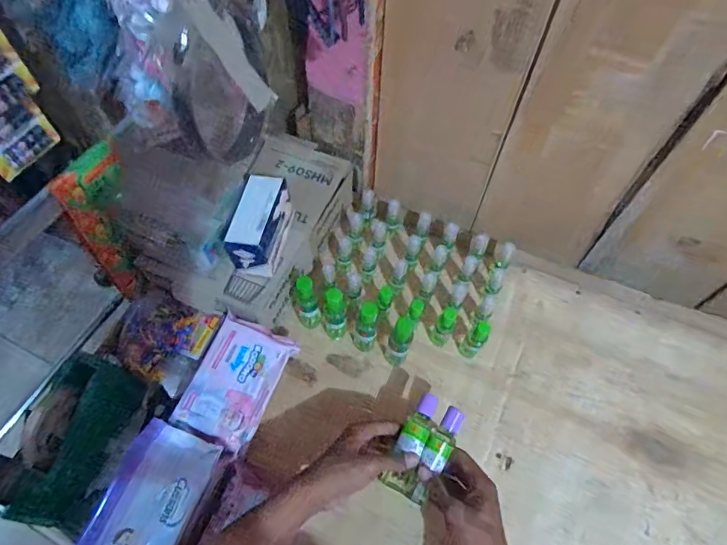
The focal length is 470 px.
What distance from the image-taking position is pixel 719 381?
66.7 centimetres

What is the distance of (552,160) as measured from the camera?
0.695m

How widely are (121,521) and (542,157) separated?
70.4 cm

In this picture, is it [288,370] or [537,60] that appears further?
[288,370]

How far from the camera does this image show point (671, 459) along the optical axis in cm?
60.9

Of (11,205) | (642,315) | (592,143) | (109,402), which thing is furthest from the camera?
(642,315)

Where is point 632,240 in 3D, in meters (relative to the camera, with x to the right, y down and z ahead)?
(0.411, -0.048, 0.744)

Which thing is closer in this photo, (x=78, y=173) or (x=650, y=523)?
(x=78, y=173)

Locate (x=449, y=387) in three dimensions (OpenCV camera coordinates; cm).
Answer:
(11.9, 16.1, 65.5)

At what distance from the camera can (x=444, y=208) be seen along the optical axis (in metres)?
0.823

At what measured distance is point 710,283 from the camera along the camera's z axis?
724 mm

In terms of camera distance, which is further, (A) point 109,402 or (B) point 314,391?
(B) point 314,391

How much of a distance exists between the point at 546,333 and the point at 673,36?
0.391 m

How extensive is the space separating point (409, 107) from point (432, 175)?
128mm

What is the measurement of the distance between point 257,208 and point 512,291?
0.399 meters

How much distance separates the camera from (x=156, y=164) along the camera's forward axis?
60.0 cm

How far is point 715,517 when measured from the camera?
22.99 inches

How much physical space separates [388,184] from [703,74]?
44.8 cm

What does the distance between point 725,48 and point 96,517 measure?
809mm

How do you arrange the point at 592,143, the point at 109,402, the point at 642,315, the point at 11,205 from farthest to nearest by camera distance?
the point at 642,315
the point at 592,143
the point at 109,402
the point at 11,205

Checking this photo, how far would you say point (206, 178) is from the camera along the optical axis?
0.659 m

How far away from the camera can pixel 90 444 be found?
56.8 centimetres

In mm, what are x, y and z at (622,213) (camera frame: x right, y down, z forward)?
(381, -87, 715)
